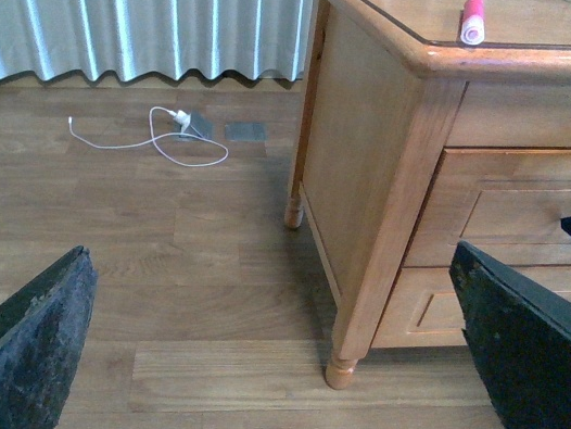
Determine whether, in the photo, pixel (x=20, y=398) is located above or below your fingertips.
In the photo, pixel (x=20, y=398) is below the fingertips.

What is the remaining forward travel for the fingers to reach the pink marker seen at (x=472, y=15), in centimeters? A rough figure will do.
Approximately 28 cm.

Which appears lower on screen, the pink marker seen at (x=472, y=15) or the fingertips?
In the shot, the fingertips appear lower than the pink marker seen at (x=472, y=15).

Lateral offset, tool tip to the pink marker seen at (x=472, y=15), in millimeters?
About 186 mm to the right, I think.

